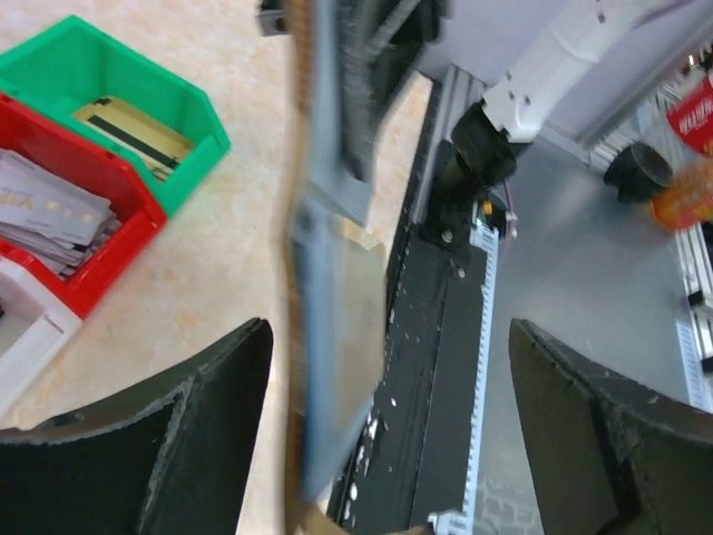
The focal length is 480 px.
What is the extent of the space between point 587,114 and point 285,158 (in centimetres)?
58.6

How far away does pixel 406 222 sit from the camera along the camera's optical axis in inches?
24.51

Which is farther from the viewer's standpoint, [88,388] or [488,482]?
[488,482]

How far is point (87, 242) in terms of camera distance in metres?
0.426

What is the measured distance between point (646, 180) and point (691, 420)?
0.862m

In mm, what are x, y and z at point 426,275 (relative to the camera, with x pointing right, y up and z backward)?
(86, -10, -586)

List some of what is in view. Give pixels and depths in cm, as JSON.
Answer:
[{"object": "card holder", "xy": [328, 280], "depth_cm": 12.7}]

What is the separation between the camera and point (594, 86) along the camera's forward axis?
0.802m

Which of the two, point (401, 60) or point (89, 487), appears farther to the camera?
point (401, 60)

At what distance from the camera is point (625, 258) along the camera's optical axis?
76.1 cm

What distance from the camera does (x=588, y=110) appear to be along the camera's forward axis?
0.841 metres

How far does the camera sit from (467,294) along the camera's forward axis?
59.2 centimetres

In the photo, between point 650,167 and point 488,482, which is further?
point 650,167

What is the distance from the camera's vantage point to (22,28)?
0.548 metres

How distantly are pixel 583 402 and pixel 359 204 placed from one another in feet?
0.288

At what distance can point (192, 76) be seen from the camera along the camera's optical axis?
60.8cm

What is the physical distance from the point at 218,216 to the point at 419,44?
0.376m

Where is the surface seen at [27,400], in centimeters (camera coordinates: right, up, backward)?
(-25.0, -10.2, -38.2)
